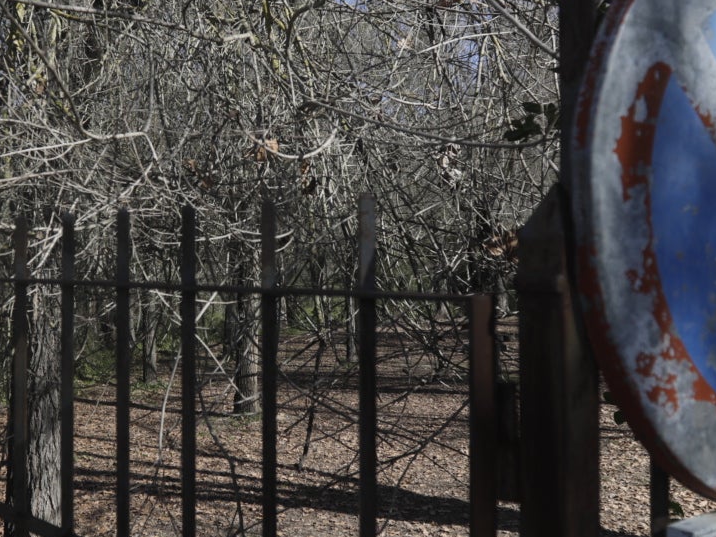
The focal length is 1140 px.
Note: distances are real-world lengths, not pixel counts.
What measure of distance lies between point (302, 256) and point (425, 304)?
120cm

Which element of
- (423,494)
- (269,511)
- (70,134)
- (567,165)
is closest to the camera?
(567,165)

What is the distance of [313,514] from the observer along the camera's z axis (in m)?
11.0

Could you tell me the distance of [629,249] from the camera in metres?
1.19

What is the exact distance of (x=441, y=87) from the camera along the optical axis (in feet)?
18.8

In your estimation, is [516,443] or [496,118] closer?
[516,443]

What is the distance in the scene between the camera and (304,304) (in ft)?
29.6

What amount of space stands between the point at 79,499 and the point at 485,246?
6.95 m

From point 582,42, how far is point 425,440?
3.31m

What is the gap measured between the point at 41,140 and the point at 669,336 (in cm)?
437

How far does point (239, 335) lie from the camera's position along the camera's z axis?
611cm

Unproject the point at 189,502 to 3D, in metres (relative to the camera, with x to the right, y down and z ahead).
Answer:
(-0.28, 0.39, 1.87)

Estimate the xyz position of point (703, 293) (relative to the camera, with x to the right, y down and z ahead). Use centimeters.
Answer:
(37, 3, 129)

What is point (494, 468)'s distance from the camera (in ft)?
4.44

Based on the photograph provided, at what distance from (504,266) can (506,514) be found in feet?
20.5

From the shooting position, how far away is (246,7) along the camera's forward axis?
18.0 ft

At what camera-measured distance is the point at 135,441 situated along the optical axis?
1332 cm

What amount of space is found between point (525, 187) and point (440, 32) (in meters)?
0.90

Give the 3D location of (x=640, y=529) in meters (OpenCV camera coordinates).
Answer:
(2.41, 2.25, 10.32)

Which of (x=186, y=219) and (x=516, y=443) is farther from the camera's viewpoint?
(x=186, y=219)

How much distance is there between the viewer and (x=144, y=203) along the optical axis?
528 centimetres

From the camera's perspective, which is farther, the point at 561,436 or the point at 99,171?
the point at 99,171

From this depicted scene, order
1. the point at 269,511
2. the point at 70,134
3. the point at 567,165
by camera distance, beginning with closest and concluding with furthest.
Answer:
the point at 567,165 < the point at 269,511 < the point at 70,134
